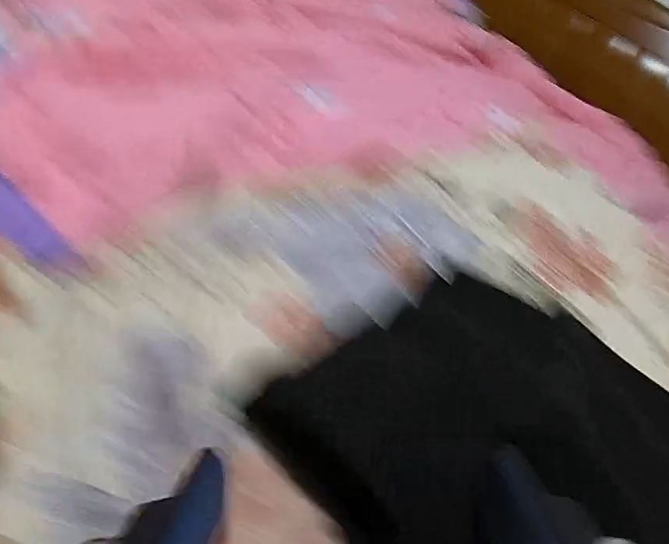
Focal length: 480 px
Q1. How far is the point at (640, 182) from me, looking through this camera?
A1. 97.2 cm

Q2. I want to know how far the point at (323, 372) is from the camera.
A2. 15.8 cm

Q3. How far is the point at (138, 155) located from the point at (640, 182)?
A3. 108.4 cm

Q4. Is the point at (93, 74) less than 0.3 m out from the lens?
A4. no

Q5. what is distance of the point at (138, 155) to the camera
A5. 32.6 cm

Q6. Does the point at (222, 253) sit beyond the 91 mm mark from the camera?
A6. yes

